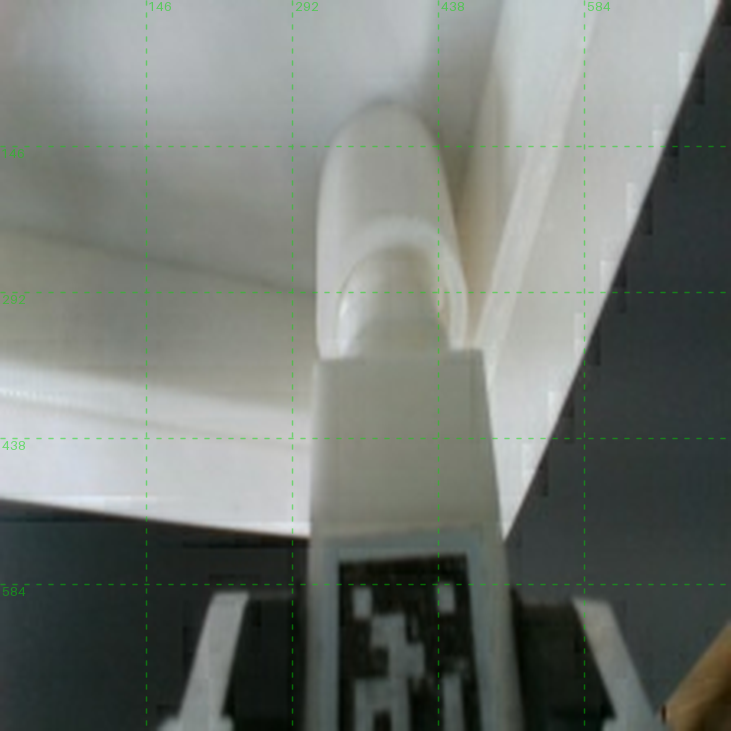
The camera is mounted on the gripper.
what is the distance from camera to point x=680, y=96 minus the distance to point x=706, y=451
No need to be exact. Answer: -88 mm
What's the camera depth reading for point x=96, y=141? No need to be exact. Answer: 118 mm
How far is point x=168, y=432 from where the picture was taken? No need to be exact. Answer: 121 mm
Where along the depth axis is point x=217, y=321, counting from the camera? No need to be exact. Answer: 128 mm
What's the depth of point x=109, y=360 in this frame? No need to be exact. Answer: 116 mm
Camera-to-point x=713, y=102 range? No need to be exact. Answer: 128 mm
